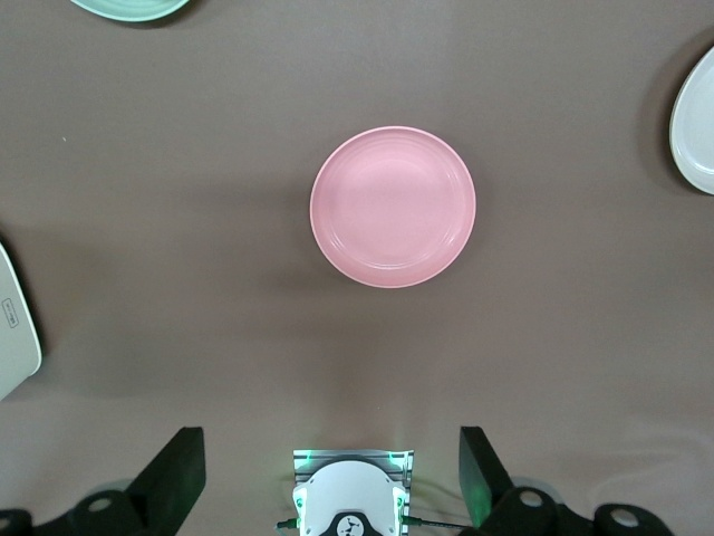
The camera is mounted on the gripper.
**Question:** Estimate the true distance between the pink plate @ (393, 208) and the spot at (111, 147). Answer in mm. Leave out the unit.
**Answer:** 340

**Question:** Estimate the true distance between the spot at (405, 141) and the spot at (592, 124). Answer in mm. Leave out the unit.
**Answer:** 224

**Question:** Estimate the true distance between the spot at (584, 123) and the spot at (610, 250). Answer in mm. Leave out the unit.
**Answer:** 175

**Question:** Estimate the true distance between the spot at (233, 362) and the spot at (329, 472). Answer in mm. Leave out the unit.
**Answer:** 240

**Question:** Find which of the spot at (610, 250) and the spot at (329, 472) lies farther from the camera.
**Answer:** spot at (329, 472)

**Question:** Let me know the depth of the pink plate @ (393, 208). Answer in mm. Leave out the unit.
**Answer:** 539

